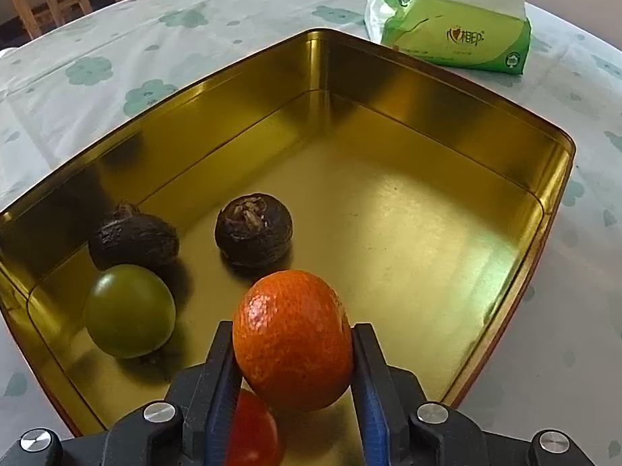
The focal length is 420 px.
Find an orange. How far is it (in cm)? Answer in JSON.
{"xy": [289, 328], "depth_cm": 9.7}
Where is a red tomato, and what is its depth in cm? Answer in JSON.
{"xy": [255, 449], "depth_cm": 11.5}
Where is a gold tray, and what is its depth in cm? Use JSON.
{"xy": [420, 188], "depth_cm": 21.8}
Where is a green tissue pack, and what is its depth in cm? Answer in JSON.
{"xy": [434, 9], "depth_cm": 27.7}
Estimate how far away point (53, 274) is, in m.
0.183
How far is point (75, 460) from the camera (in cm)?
6.5
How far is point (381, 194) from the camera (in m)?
0.216
